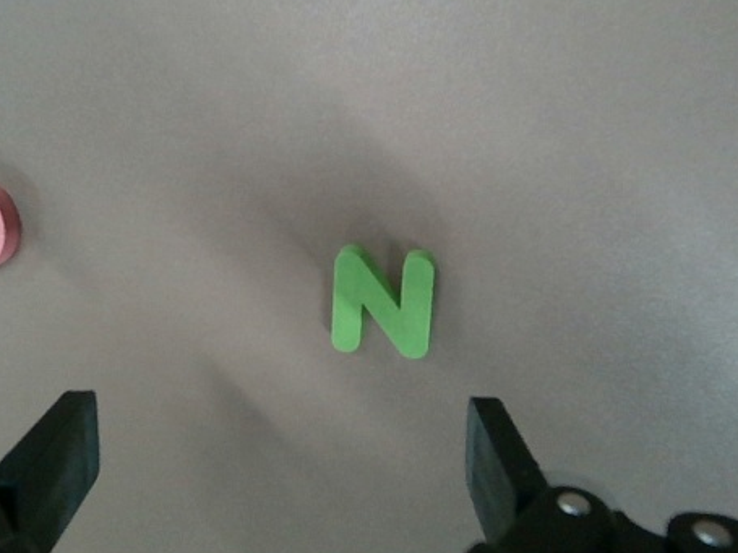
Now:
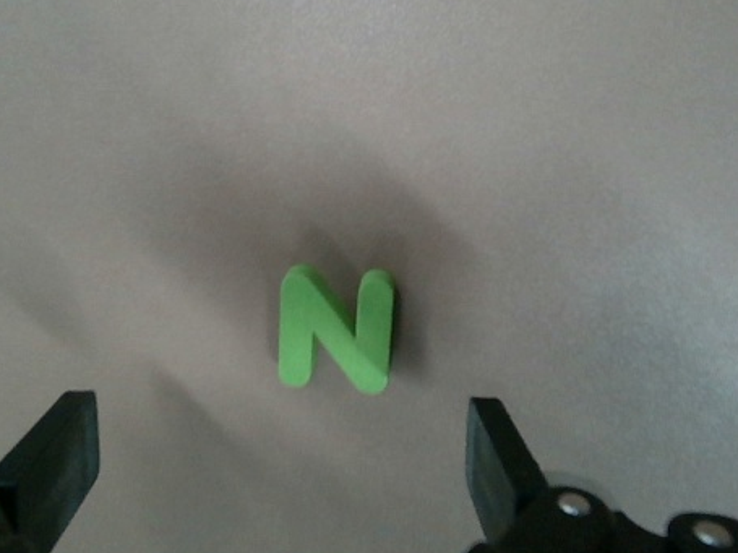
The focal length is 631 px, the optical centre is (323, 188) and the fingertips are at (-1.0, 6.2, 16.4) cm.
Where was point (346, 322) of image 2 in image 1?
[392, 295]
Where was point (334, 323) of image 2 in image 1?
[381, 296]
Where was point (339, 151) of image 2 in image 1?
[386, 145]
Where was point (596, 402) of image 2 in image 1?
[616, 370]
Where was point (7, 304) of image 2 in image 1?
[91, 279]
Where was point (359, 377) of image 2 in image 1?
[403, 343]
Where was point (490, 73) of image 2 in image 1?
[521, 76]
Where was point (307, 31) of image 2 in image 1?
[359, 39]
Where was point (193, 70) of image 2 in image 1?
[259, 73]
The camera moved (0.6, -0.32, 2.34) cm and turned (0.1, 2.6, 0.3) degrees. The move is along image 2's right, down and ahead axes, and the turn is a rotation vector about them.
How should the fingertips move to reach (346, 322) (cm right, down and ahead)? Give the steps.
In image 1: (392, 295)
Lens distortion: small
Corrected for the turn = (392, 295) rotated by (-0.1, -2.6, -0.3) degrees = (364, 295)
Shift in y = 295 - 322 = -27 px
Pixels from centre = 295 - 188 = 107 px
Depth = (focal length · move down - pixels from centre · move ahead) / shift = (631 · (-0.32) - 107 · 2.34) / (-27) = (-201.92 - 250.38) / (-27) = -452.3 / (-27) = 16.8 cm
Right of the camera = (x - centre x) · depth / focal length = (346 - 323) · 16.8 / 631 = 0.6 cm
Down from the camera = (y - centre y) · depth / focal length = (322 - 188) · 16.8 / 631 = 3.6 cm
From the fingertips = (right, down, depth) - fingertips = (0.6, 3.6, 16.8) - (-1.0, 6.2, 16.4) = (1.6, -2.6, 0.4) cm
If I closed now, would that point be between the fingertips? no
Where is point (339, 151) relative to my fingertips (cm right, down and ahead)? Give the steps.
In image 1: (386, 145)
Lens distortion: small
Corrected for the turn = (386, 145) rotated by (-0.1, -2.6, -0.3) degrees = (357, 146)
Shift in x = 357 - 339 = 18 px
Pixels from centre = 357 - 323 = 34 px
Depth = (focal length · move right - pixels from centre · move ahead) / shift = (631 · 0.6 - 34 · 2.34) / 18 = (378.6 - 79.56) / 18 = 299.04 / 18 = 16.6 cm
Right of the camera = (x - centre x) · depth / focal length = (339 - 323) · 16.6 / 631 = 0.4 cm
Down from the camera = (y - centre y) · depth / focal length = (151 - 188) · 16.6 / 631 = -1.0 cm
From the fingertips = (right, down, depth) - fingertips = (0.4, -1.0, 16.6) - (-1.0, 6.2, 16.4) = (1.4, -7.2, 0.2) cm
If I closed now, would that point be between the fingertips? no
